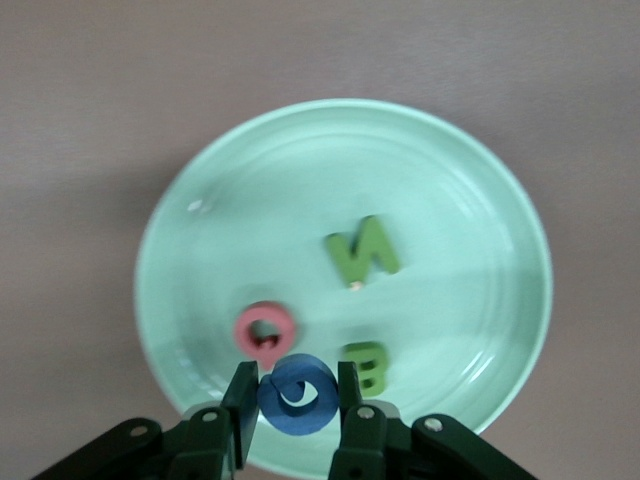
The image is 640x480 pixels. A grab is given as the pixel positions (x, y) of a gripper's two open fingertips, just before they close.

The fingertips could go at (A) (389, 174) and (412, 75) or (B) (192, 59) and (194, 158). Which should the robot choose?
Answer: A

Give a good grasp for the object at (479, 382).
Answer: [[355, 168], [362, 69]]

